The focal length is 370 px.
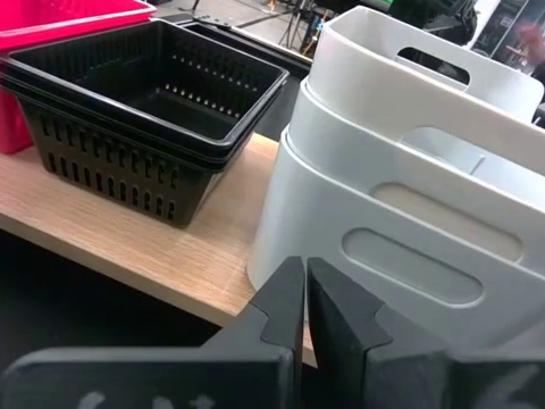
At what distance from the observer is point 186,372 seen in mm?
35

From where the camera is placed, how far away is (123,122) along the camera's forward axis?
0.652 ft

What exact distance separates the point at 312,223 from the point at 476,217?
0.070m

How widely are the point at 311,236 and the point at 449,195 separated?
0.065 meters

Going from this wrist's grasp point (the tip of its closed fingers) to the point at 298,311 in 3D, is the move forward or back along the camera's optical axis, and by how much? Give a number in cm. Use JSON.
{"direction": "back", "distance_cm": 3.9}

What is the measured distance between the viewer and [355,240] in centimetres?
17.8

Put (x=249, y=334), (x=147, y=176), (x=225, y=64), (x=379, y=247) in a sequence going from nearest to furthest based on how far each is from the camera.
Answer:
(x=249, y=334) → (x=379, y=247) → (x=147, y=176) → (x=225, y=64)

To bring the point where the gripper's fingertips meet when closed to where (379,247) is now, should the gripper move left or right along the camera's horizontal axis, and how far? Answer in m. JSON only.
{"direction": "right", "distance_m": 0.041}

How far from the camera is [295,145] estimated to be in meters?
0.166

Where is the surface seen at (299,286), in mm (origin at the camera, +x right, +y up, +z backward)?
(6, -19, -83)

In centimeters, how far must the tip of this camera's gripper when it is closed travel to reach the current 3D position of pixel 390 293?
10.0

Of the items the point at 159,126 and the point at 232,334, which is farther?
the point at 159,126

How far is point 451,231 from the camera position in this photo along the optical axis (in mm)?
160

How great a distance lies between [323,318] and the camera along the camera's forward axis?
8.3cm

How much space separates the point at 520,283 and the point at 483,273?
0.63 inches

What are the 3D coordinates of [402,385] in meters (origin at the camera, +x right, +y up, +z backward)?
(0.017, -0.023, -0.046)

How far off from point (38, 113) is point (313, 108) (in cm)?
16.9

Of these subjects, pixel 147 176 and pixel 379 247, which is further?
pixel 147 176

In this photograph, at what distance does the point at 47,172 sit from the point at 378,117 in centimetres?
22.2

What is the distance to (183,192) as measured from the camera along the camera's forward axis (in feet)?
0.732

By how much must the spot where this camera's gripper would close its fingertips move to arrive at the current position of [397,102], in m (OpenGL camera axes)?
(0.036, 0.057, -0.025)

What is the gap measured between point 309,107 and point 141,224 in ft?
0.471

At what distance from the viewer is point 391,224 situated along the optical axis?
0.165m

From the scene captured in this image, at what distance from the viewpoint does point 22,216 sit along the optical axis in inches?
8.51

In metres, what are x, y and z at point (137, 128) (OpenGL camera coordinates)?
(-0.073, 0.041, -0.199)

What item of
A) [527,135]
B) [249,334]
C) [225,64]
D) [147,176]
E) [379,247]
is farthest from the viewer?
[225,64]

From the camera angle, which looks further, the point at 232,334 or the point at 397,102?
the point at 397,102
